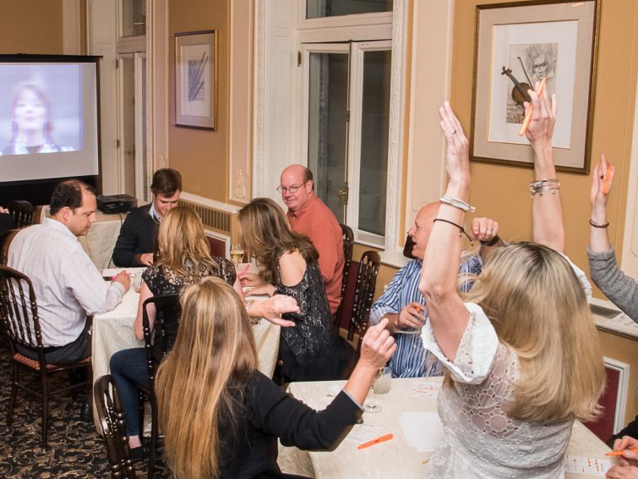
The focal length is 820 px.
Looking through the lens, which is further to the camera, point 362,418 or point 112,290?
point 112,290

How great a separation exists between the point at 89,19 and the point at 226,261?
6.53 m

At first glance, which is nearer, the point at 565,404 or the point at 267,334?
the point at 565,404

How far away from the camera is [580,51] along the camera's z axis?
3.68 meters

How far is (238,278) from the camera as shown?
4.40m

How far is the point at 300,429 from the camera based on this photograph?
6.87 ft

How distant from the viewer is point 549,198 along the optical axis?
248cm

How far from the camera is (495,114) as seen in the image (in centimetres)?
411

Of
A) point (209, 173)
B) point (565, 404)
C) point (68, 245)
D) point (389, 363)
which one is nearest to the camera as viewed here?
point (565, 404)

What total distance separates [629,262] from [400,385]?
4.17ft

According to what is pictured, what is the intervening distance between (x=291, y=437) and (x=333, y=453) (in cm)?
31

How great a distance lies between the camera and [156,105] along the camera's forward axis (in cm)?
774

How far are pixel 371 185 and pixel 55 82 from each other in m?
5.11

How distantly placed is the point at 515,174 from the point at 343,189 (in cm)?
196

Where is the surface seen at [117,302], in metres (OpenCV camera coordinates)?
(-1.02, 0.32, 4.14)

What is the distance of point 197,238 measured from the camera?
12.3 feet

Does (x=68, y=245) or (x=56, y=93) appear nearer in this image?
(x=68, y=245)

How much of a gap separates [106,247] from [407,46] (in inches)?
145

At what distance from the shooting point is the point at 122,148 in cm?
973

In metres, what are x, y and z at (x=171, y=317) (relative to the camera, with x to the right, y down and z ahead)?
(-0.65, 0.35, 3.62)

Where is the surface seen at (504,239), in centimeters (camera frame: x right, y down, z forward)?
(92, 0, 408)

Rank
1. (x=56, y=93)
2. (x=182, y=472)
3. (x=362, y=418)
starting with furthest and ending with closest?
(x=56, y=93) → (x=362, y=418) → (x=182, y=472)

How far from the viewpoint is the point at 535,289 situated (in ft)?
5.82
